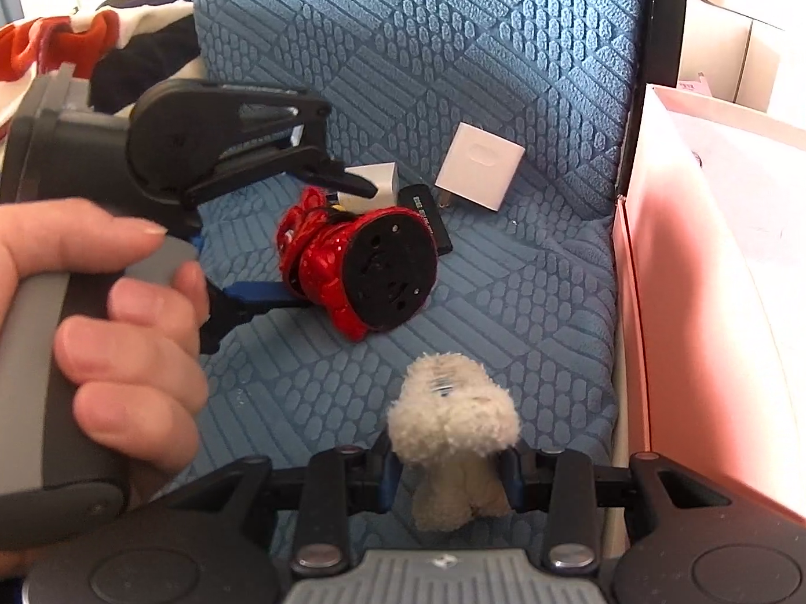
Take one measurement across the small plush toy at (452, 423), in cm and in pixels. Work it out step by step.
True span ≈ 5.3 cm
Edge pixels: (433, 355), (479, 516)
Apparent span = √((479 − 433)² + (516 − 355)²) = 167 px
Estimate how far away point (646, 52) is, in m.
0.203
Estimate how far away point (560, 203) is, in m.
0.304
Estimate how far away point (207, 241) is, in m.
0.311
